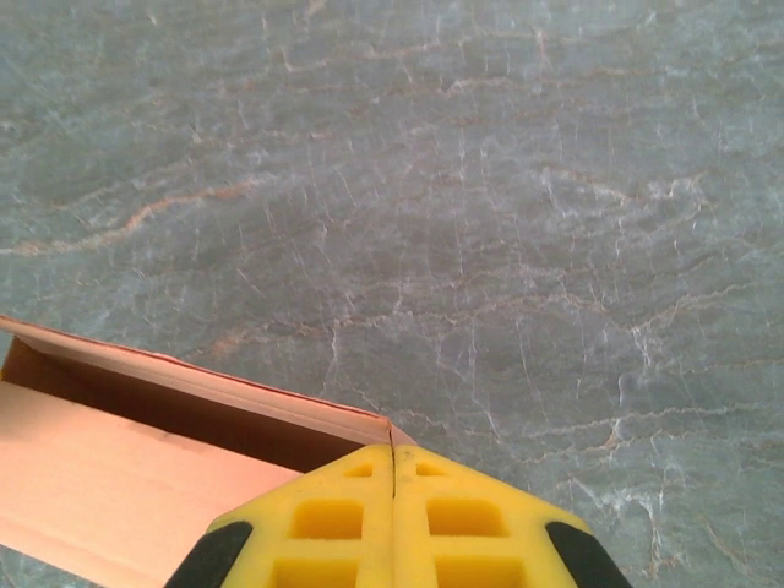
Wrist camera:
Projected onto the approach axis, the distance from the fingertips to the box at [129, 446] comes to 0.031 m.
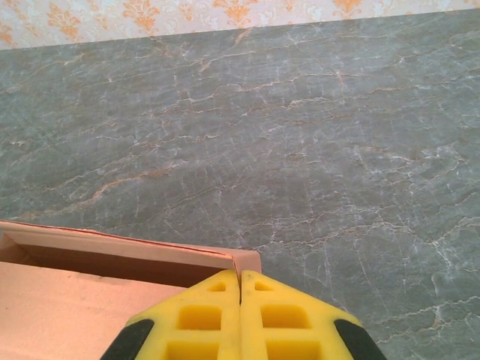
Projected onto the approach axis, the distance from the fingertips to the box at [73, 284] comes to 0.026 m.
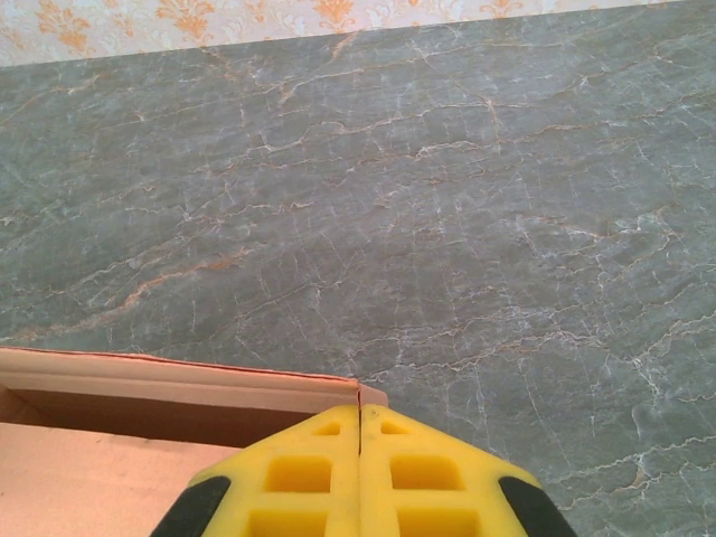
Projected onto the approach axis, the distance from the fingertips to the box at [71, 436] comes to 0.037 m.
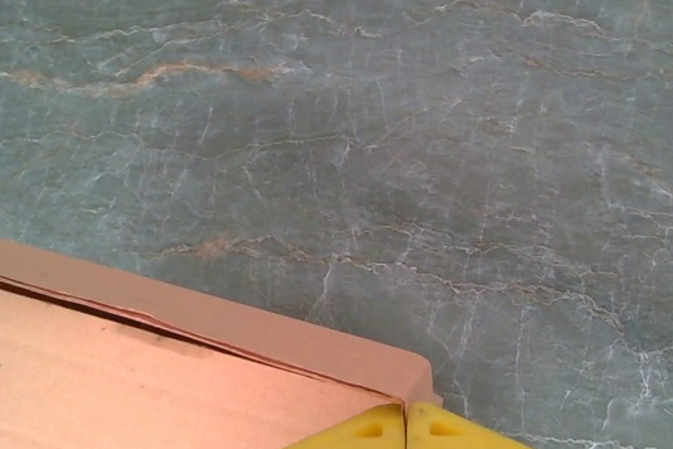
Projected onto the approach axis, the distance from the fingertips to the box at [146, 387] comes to 0.027 m.
